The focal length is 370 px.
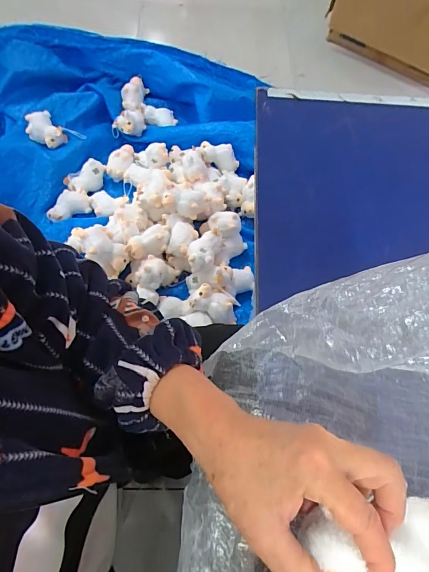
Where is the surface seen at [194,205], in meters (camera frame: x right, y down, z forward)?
(-0.048, -0.197, 0.911)

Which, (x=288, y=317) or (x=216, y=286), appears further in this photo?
(x=216, y=286)

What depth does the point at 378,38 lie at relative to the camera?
4.231 feet

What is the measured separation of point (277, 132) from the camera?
489mm

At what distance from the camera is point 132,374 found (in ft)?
0.876

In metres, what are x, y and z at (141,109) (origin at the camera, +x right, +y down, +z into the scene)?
(-0.215, -0.522, 1.093)

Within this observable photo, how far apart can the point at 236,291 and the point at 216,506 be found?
0.646m

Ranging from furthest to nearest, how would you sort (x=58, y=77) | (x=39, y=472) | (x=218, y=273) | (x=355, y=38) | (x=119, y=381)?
(x=355, y=38), (x=58, y=77), (x=218, y=273), (x=119, y=381), (x=39, y=472)

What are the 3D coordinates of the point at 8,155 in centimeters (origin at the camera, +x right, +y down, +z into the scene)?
(-53.9, -34.1, 96.7)

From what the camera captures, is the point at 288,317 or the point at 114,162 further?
the point at 114,162

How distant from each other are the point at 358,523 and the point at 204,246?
2.422 feet

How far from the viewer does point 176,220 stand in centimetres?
93.9

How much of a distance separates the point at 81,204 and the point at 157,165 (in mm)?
231

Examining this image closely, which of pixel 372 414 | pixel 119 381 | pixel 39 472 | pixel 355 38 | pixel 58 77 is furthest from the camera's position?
pixel 355 38

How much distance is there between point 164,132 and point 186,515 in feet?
3.298

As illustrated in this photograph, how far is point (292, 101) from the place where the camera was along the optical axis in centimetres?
50.1

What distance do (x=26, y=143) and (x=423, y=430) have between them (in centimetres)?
106.8

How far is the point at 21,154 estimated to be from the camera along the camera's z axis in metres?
0.966

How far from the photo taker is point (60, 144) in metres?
1.002

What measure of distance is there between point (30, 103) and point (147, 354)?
1.036 metres

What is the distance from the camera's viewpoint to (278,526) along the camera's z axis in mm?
210

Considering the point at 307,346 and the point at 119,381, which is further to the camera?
the point at 307,346

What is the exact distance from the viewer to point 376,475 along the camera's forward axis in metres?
0.215
